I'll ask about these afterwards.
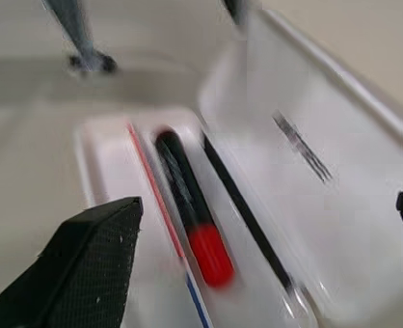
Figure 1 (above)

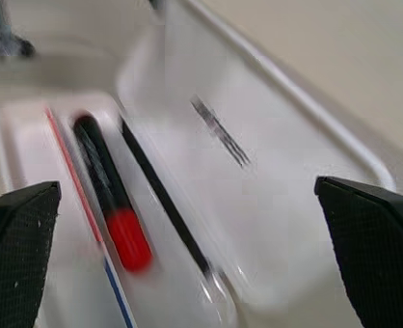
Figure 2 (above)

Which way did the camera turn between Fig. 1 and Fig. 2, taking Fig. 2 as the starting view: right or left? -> left
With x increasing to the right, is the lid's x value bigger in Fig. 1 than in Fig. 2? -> yes
